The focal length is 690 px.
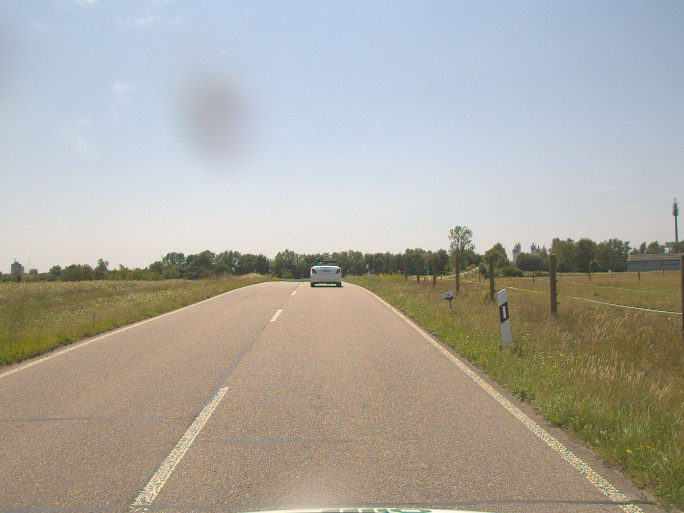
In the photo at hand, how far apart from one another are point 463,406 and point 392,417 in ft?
2.87

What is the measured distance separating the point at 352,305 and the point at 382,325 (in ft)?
19.0

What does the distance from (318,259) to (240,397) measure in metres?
31.2

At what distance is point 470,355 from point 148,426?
18.5 feet

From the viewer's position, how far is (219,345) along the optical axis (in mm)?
11439

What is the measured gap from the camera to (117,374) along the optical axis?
8.78m

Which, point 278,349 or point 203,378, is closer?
point 203,378

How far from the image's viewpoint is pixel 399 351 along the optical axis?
424 inches

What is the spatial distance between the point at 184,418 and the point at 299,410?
107 centimetres

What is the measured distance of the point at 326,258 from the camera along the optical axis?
38.4m

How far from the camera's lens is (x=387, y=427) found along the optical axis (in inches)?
239

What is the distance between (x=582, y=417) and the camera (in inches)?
238

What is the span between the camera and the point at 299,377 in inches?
334

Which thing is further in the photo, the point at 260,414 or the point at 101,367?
the point at 101,367

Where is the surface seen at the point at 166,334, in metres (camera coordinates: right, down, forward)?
(-3.34, 1.42, 13.13)

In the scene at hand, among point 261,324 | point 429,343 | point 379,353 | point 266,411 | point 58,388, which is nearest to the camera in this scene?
point 266,411

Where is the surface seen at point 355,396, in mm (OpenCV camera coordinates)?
(143, 1424, 7368)

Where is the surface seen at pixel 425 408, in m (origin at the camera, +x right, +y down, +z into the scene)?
(0.82, 1.42, 6.82)

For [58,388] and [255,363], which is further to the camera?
[255,363]

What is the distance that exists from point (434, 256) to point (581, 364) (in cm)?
2080

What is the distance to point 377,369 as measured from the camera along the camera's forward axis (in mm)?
9149

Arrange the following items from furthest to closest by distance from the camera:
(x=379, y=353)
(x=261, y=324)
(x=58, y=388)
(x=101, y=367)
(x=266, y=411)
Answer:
(x=261, y=324) > (x=379, y=353) > (x=101, y=367) > (x=58, y=388) > (x=266, y=411)

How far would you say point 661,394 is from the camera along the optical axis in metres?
6.64
